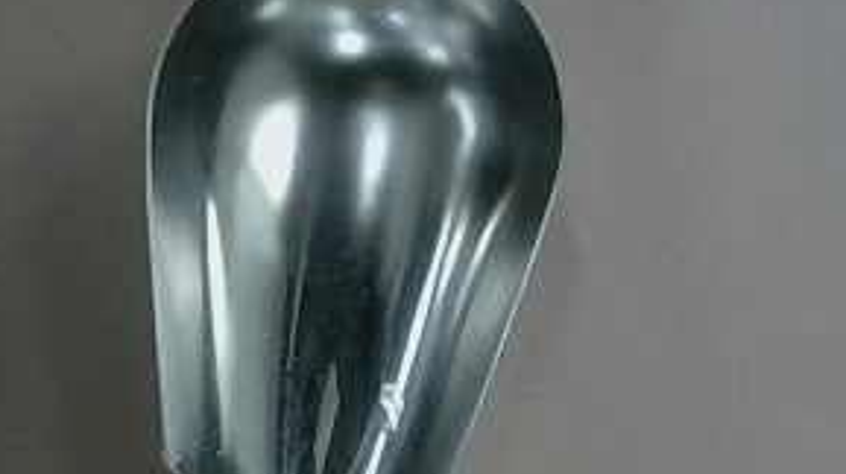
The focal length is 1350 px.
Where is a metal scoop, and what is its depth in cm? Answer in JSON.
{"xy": [352, 223], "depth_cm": 32.3}
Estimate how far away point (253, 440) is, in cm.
33.1
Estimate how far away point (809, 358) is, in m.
0.35
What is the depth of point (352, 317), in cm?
32.7
